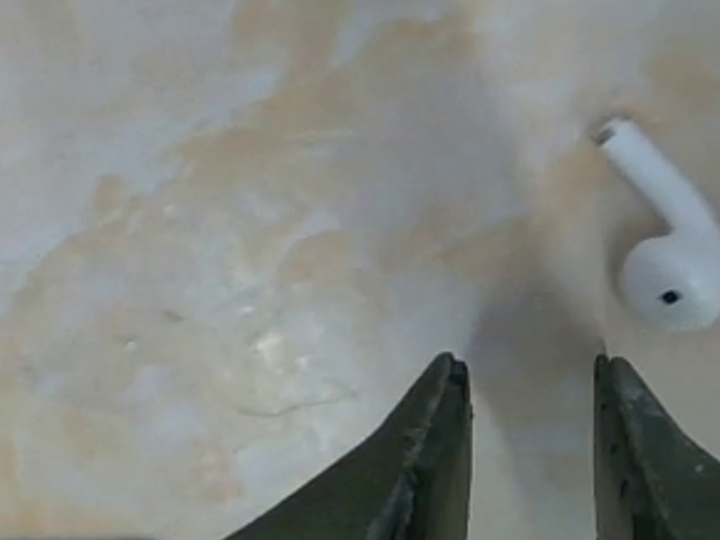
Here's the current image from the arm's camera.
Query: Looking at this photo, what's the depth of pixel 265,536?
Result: 86 mm
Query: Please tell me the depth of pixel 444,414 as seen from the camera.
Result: 119 mm
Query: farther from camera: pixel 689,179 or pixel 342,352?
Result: pixel 342,352
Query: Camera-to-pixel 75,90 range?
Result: 166 mm
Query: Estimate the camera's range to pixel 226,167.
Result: 161 mm
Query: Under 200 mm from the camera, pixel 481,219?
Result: yes
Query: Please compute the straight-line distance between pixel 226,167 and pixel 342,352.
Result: 35 mm
